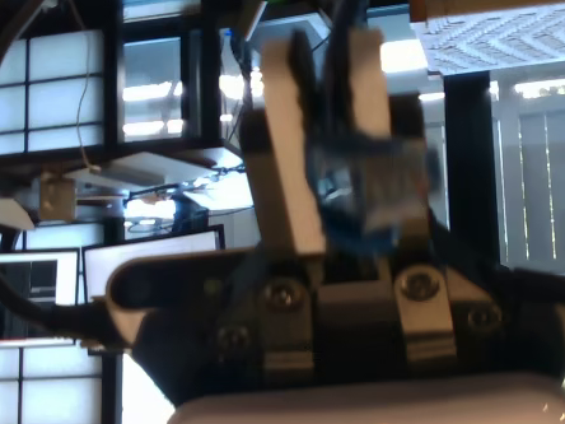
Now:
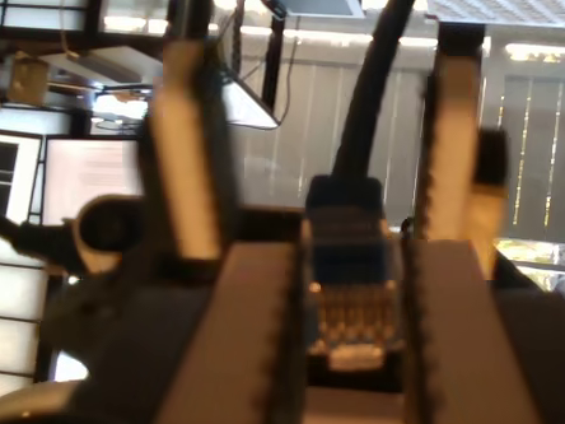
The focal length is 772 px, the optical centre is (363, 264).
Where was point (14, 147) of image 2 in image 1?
[53, 263]
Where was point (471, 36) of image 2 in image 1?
[476, 83]
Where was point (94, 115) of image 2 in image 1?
[126, 220]
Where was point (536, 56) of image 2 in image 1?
[547, 91]
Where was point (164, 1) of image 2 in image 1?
[178, 102]
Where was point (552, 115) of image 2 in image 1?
out of view
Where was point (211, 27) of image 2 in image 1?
[225, 118]
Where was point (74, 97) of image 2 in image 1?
[104, 207]
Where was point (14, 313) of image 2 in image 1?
out of view
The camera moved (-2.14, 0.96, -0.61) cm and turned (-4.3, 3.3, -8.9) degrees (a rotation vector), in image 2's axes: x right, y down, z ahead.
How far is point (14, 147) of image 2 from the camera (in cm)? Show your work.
Match in image 1: (53, 263)
Lens distortion: small
Without the rotation = (53, 263) rotated by (4.3, -3.3, 8.9) degrees = (7, 151)
Parallax in x = 7 − 14 = -7 px, too small to triangulate
Depth by eye ≈ 223.0 cm
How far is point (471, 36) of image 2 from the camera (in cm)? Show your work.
Match in image 1: (476, 83)
Lens distortion: small
Without the rotation = (476, 83) rotated by (4.3, -3.3, 8.9) degrees = (464, 39)
Parallax in x = 464 − 471 = -7 px, too small to triangulate
Depth by eye ≈ 237.2 cm
